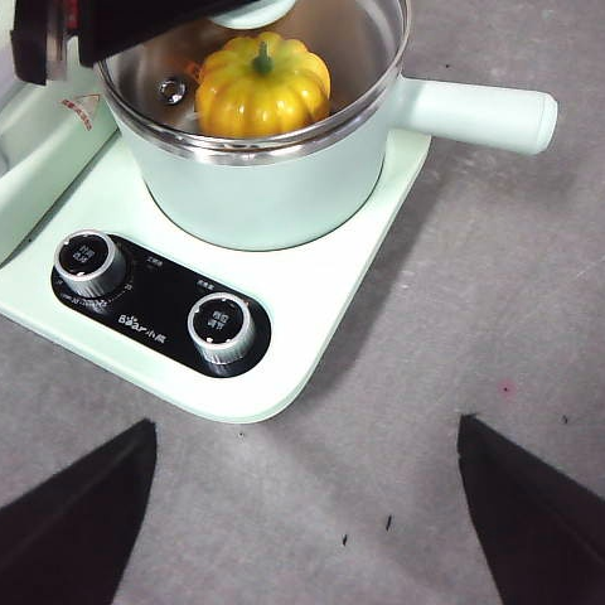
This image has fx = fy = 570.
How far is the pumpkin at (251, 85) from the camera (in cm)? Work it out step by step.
Actual span ≈ 7.6 cm
Endpoints: (198, 85), (330, 85)
Apparent span = 330 - 198 = 132 px
Distance from the camera = focal length * actual span / apparent span = 570 * 7.6 / 132 = 32.8 cm
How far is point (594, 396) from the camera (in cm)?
34.6
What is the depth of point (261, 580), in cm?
30.7
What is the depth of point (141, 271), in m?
0.326
